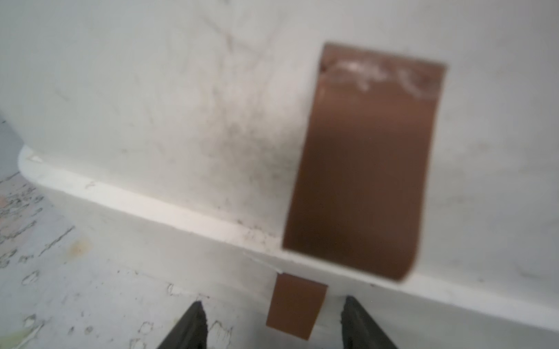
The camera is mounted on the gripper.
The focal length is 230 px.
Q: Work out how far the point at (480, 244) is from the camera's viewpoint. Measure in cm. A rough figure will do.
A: 7 cm
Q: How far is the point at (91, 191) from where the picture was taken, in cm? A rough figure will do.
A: 9 cm
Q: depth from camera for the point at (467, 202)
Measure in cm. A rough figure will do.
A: 6 cm
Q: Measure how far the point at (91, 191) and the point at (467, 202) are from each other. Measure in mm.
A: 127 mm
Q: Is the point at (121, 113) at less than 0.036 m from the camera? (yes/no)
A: no
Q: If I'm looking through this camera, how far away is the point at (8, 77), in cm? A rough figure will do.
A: 7 cm
